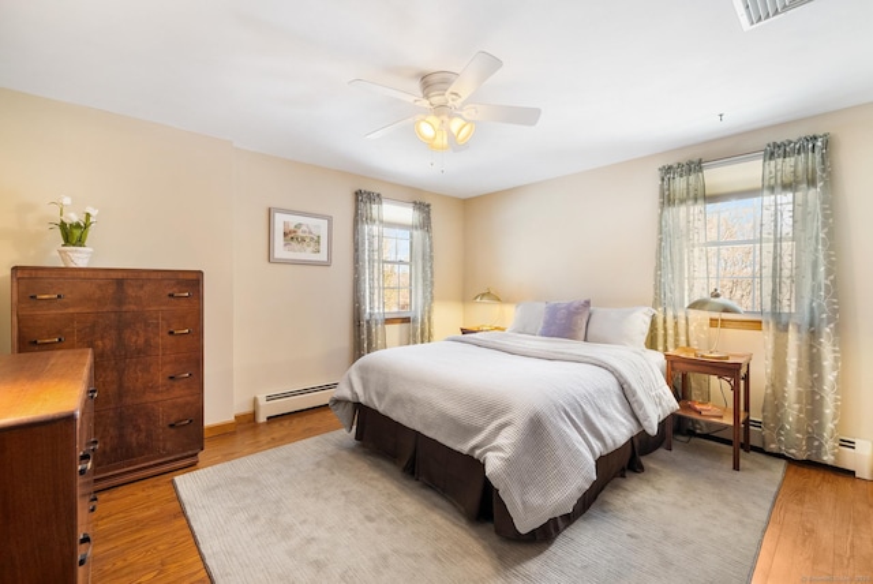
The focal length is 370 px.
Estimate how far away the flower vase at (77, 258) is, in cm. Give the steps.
Edge pixels: (57, 250), (93, 251)
True span ≈ 21.6 cm
Span in the image = √((93 − 57)² + (251 − 250)²) = 36 px
Distance from the camera = focal length × true span / span in the image = 370 × 21.6 / 36 = 222.0 cm
